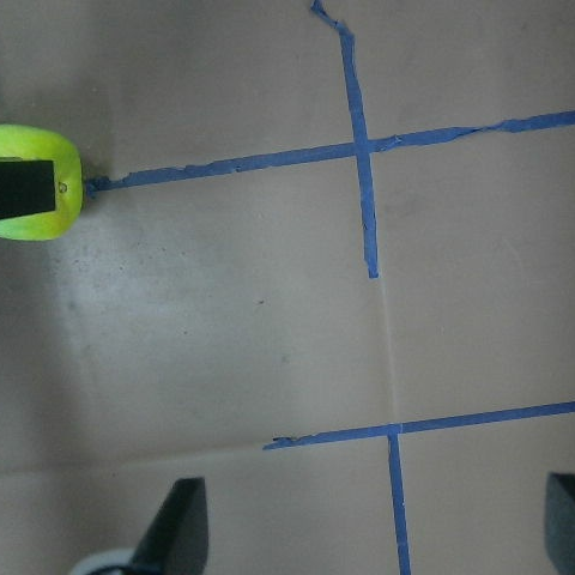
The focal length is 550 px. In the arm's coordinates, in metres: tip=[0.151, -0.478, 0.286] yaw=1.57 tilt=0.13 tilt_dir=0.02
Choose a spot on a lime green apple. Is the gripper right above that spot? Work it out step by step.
Lime green apple: pixel (6, 140)
Going straight down, the gripper lands at: (346, 279)
Gap right in the image ≈ -0.217 m
Gap up in the image ≈ 0.109 m
Image right, in the arm's axes = (cos(yaw), sin(yaw)) = (cos(1.57), sin(1.57)) = (0.001, 1.000)
Image up, in the arm's axes = (-sin(yaw), cos(yaw)) = (-1.000, 0.001)
Move = gap right × image right + gap up × image up = -0.217 × (0.001, 1.000) + 0.109 × (-1.000, 0.001) = (-0.109, -0.217) m
New position = tip + move = (0.151, -0.478) + (-0.109, -0.217) = (0.042, -0.695) m
Distance to move = √((-0.109)² + (-0.217)²) = 0.243 m
Lined up (within 0.02 m)? 0.243 ≥ 0.02, so no
